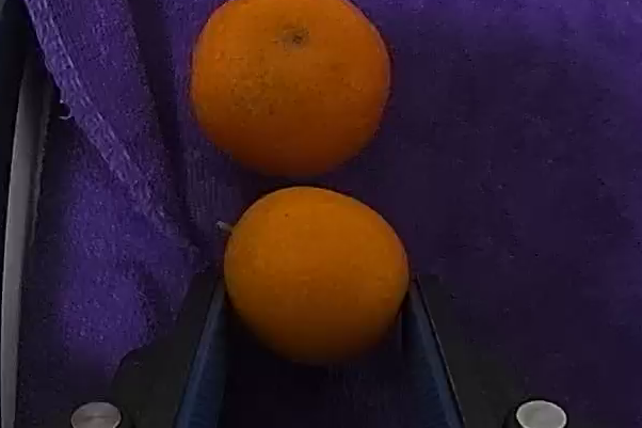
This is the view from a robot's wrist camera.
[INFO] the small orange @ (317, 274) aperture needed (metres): 0.031
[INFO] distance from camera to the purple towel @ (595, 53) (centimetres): 19.4
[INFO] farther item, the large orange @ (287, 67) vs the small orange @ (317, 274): large orange
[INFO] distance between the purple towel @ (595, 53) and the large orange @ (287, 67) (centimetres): 11.7
